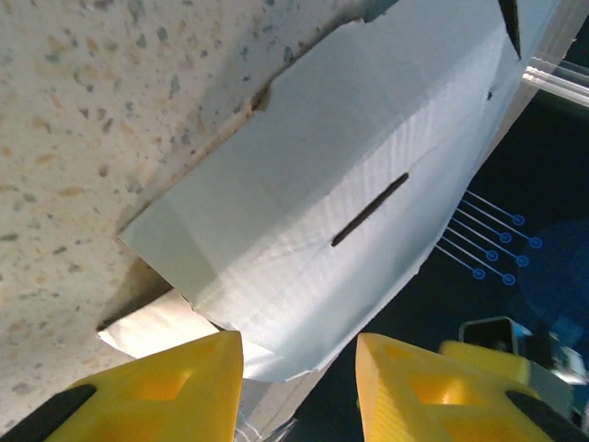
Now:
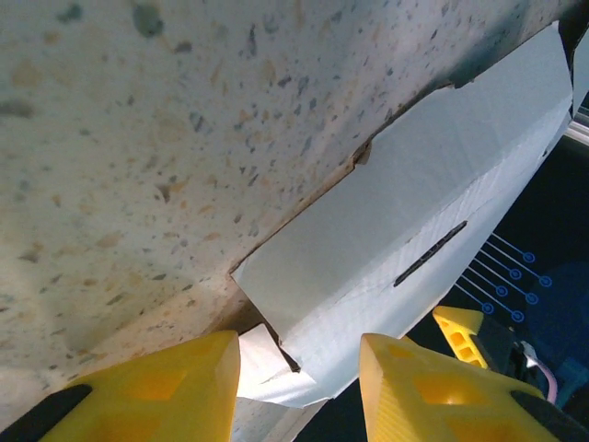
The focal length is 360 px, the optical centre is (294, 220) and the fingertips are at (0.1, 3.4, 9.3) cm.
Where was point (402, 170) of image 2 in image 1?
[312, 116]
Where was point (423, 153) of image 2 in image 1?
[333, 95]
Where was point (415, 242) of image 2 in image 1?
[342, 195]
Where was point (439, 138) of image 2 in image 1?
[352, 79]
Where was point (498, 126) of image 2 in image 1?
[420, 64]
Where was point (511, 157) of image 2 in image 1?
[440, 97]
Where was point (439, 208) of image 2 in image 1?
[360, 156]
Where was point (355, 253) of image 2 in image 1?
[266, 208]
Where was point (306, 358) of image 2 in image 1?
[241, 325]
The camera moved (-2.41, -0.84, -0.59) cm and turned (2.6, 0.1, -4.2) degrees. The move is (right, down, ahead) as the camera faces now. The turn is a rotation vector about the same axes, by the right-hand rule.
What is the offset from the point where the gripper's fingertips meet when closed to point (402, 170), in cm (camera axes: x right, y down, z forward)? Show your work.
Same point in image 1: (312, 116)
Lens distortion: small
Without the rotation = (312, 116) rotated by (-2.6, -0.1, 4.2) degrees = (318, 135)
Parallax in x = 318 - 402 = -84 px
Pixels from centre = 318 - 294 = 24 px
Depth = (focal length · move right - pixels from centre · move ahead) / parallax = (360 · (-2.41) - 24 · (-0.59)) / (-84) = (-867.6 - (-14.16)) / (-84) = -853.44 / (-84) = 10.2 cm
Right of the camera = (x - centre x) · depth / focal length = (402 - 294) · 10.2 / 360 = 3.1 cm
Down from the camera = (y - centre y) · depth / focal length = (170 - 220) · 10.2 / 360 = -1.4 cm
Offset = (right, down, depth) - fingertips = (3.1, -1.4, 10.2) - (0.1, 3.4, 9.3) = (3.0, -4.8, 0.9) cm
Between the fingers? no
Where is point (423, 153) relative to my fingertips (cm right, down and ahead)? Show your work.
Same point in image 1: (333, 95)
Lens distortion: small
Without the rotation = (333, 95) rotated by (-2.6, -0.1, 4.2) degrees = (340, 116)
Parallax in x = 340 - 423 = -83 px
Pixels from centre = 340 - 294 = 46 px
Depth = (focal length · move right - pixels from centre · move ahead) / parallax = (360 · (-2.41) - 46 · (-0.59)) / (-83) = (-867.6 - (-27.14)) / (-83) = -840.46 / (-83) = 10.1 cm
Right of the camera = (x - centre x) · depth / focal length = (423 - 294) · 10.1 / 360 = 3.6 cm
Down from the camera = (y - centre y) · depth / focal length = (153 - 220) · 10.1 / 360 = -1.9 cm
Offset = (right, down, depth) - fingertips = (3.6, -1.9, 10.1) - (0.1, 3.4, 9.3) = (3.5, -5.3, 0.8) cm
Between the fingers? no
